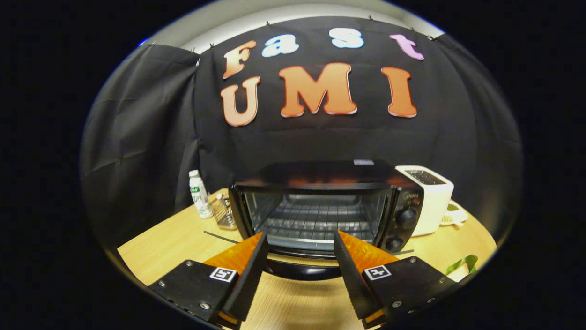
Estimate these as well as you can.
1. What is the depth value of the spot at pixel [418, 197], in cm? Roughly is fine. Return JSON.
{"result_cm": 16}
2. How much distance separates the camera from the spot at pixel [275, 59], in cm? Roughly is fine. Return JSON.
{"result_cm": 62}
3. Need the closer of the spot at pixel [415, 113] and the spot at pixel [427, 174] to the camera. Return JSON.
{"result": "spot at pixel [427, 174]"}
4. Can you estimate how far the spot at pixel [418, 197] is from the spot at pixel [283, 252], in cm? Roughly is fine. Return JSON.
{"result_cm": 27}
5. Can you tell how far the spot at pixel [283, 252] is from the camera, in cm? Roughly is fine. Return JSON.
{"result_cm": 26}
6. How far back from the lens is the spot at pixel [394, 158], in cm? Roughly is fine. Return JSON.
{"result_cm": 55}
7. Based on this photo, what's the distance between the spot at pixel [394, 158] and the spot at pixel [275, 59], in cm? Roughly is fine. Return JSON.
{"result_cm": 80}
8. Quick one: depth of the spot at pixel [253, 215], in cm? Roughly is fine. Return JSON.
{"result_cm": 27}
